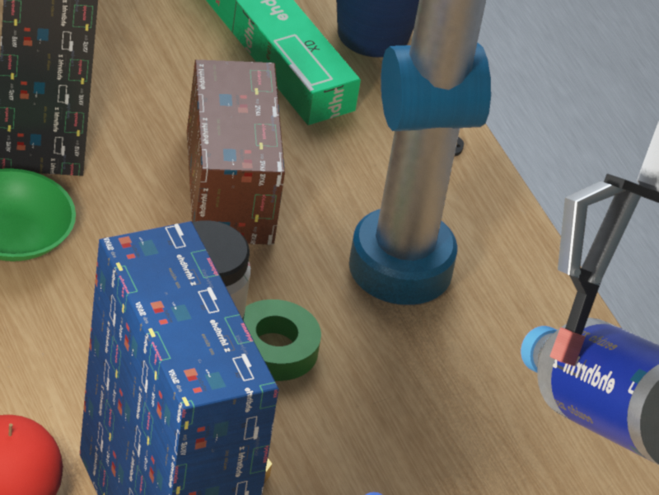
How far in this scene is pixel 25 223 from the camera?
2243mm

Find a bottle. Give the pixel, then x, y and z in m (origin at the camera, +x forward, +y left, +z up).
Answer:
(602, 384), at (1.718, -0.160, -0.080)

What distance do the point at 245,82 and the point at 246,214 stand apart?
11.2 cm

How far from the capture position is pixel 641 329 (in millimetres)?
3239

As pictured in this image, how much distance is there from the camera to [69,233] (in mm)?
2210

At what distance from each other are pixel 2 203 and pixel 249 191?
193mm

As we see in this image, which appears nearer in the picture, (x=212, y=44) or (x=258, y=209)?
(x=258, y=209)

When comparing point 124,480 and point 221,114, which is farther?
point 221,114

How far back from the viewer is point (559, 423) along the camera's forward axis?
7.101ft

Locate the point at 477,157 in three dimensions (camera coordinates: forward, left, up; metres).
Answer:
(2.366, -0.120, 0.073)

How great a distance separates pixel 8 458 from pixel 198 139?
356 mm

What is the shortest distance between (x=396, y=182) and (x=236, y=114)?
15.4 cm

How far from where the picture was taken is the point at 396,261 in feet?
7.274

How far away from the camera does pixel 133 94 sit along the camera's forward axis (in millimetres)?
2371

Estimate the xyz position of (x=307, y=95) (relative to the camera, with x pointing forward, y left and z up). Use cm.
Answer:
(235.3, 1.8, 12.2)

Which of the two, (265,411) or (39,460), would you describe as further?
(39,460)

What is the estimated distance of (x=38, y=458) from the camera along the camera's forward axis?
199.4 centimetres

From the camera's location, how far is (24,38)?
219.4 cm
